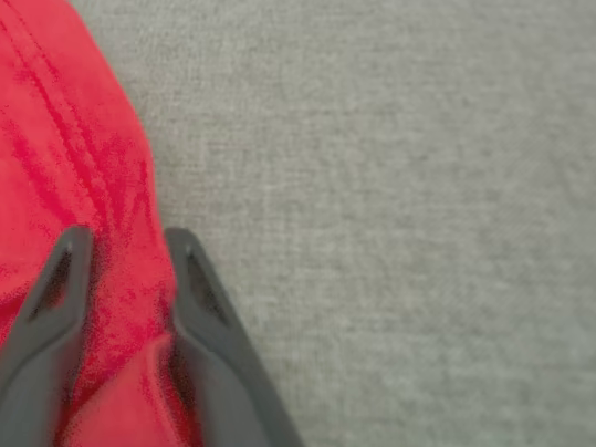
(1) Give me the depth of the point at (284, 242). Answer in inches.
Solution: 4.0 inches
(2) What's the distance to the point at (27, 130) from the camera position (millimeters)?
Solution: 111 millimeters
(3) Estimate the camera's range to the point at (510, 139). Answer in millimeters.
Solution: 124 millimeters
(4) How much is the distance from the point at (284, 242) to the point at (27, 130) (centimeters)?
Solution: 6.3 centimeters
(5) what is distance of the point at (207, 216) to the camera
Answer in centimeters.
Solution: 10.3 centimeters
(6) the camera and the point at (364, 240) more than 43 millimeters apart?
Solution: yes
